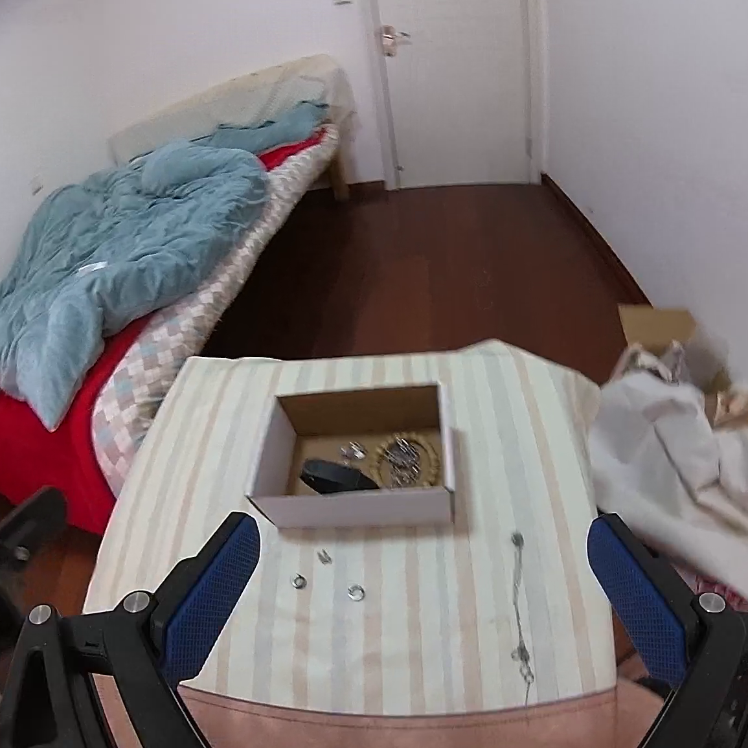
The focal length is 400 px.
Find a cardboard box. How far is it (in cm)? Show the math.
Position in the image: (312, 425)
Edge pixels: (349, 390), (353, 526)
Size in pixels = sqrt((353 - 349)^2 + (526 - 390)^2) = 136 px
Real size: about 13.5 cm
Distance from the camera = focal length * real size / size in pixels = 400 * 13.5 / 136 = 39.7 cm
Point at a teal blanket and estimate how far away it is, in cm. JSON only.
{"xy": [114, 247], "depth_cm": 83.2}
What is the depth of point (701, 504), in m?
0.578
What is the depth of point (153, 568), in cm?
34.3
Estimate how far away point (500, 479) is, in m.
0.394
